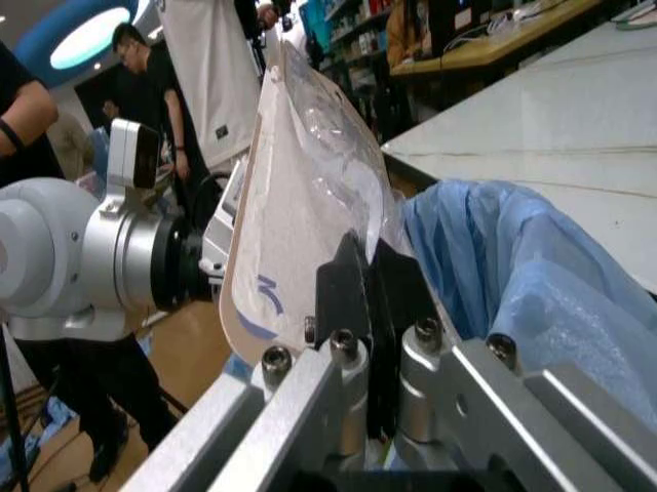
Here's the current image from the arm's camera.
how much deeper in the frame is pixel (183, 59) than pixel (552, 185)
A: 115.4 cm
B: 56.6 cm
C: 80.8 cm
C
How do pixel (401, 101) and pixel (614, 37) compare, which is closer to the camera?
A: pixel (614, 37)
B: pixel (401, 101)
A
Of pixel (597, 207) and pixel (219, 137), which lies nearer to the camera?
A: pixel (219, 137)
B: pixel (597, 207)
B
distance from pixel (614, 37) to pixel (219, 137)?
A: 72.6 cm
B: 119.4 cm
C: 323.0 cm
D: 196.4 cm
B
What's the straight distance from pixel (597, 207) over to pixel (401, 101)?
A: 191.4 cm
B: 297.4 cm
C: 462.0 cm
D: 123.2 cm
A
